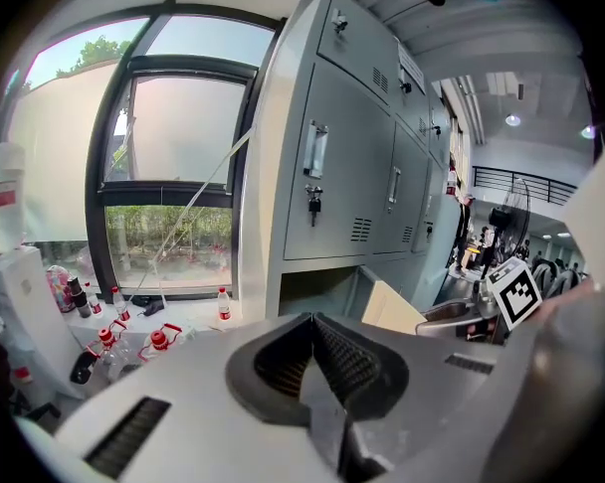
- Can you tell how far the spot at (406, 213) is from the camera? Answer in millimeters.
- Roughly 472 mm.
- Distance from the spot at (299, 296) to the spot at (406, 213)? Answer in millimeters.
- I get 515 mm.
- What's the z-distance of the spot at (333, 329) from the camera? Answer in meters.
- 0.080 m.
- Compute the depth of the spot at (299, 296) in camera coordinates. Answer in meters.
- It's roughly 0.570 m from the lens.
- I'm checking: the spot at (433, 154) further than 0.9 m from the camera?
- no
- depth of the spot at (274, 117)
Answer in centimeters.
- Looks like 28.8 cm.
